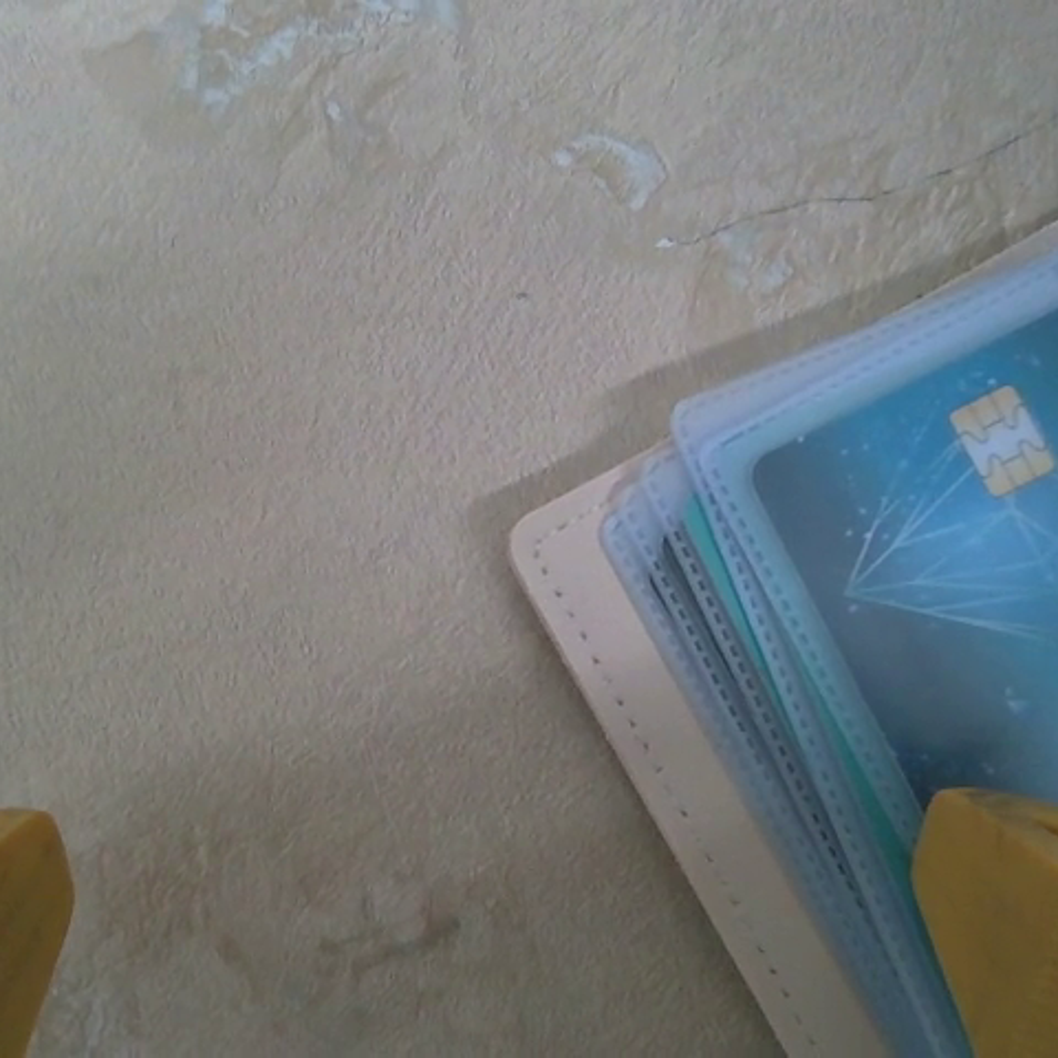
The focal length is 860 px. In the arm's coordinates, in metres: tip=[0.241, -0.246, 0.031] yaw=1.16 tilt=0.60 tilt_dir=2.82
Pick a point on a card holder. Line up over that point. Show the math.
Card holder: pixel (649, 737)
Spot straight below the gripper: (490, 809)
Error right in the image: about 0.020 m
Error up in the image: about 0.010 m
Image right, in the arm's axes = (cos(yaw), sin(yaw)) = (cos(1.16), sin(1.16)) = (0.399, 0.917)
Image up, in the arm's axes = (-sin(yaw), cos(yaw)) = (-0.917, 0.399)
Move = error right * image right + error up * image up = 0.020 * (0.399, 0.917) + 0.010 * (-0.917, 0.399) = (-0.001, 0.022) m
Goal = tip + move = (0.241, -0.246) + (-0.001, 0.022) = (0.240, -0.224) m
Distance to move = sqrt((-0.001)^2 + 0.022^2) = 0.022 m
Already lined up (within 0.02 m)? 0.022 >= 0.02, so no
